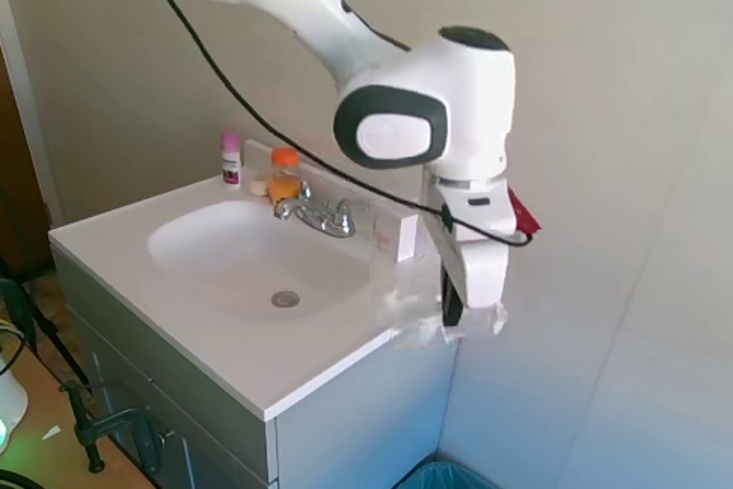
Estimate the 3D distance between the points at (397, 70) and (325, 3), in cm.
12.4
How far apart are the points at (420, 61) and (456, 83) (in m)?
0.040
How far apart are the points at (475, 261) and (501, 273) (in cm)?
3.1
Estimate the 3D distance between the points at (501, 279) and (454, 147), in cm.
14.1
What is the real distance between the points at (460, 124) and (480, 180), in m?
0.062
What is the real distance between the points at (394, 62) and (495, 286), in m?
0.241
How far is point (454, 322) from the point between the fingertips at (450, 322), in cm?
1.1
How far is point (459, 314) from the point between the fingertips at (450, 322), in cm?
2.4
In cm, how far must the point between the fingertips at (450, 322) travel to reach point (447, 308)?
3.7
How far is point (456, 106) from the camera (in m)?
0.556
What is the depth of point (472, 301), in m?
0.612
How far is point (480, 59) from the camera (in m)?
0.533
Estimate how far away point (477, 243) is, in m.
0.591
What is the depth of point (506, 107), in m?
0.562
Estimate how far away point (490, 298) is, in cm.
61.3
